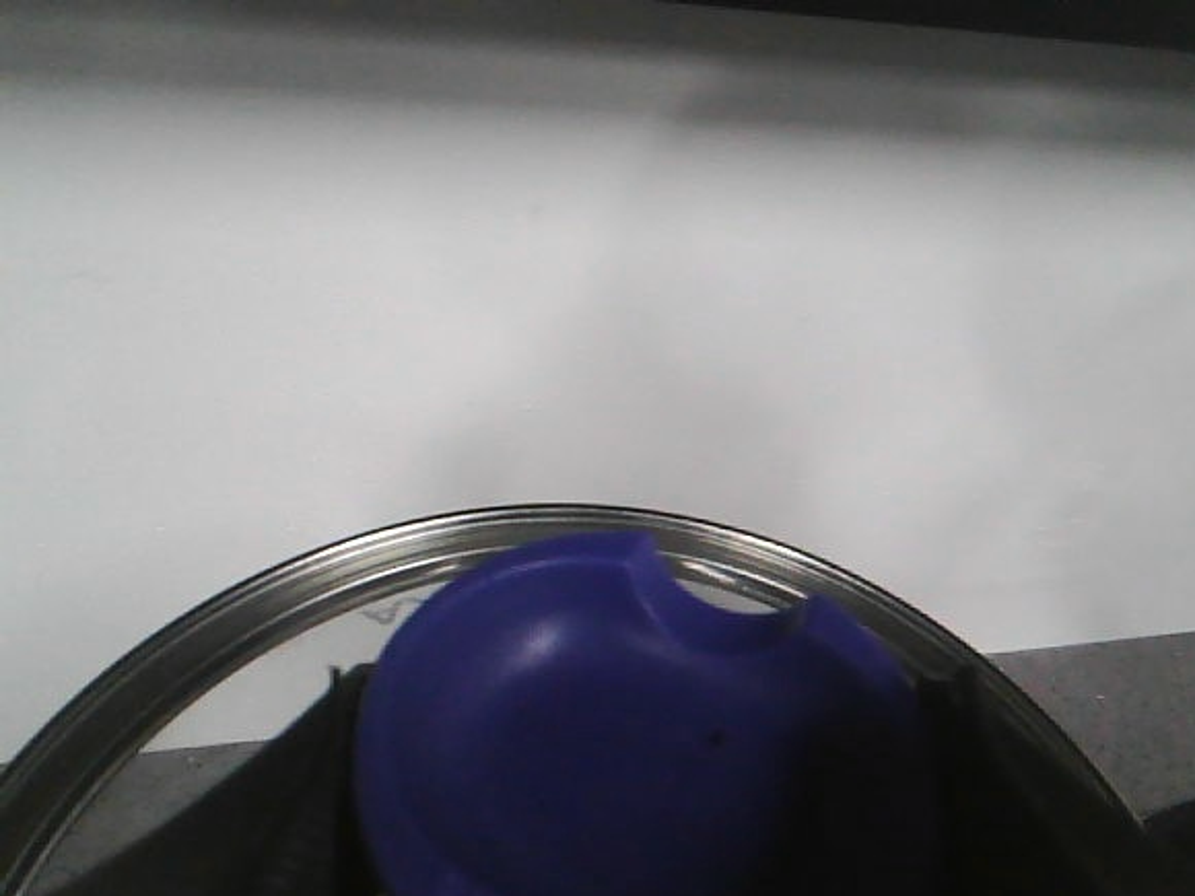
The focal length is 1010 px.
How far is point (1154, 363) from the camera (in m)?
0.425
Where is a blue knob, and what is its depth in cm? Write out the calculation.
Position in the image: (629, 783)
Edge pixels: (357, 761), (928, 761)
Apparent size = 928 - 357 = 571 px
Physical size ≈ 5.3 cm
Distance from the camera = focal length · physical size / apparent size = 1010 · 5.3 / 571 = 9.4 cm
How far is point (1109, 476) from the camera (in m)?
0.458
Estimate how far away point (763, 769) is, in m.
0.099
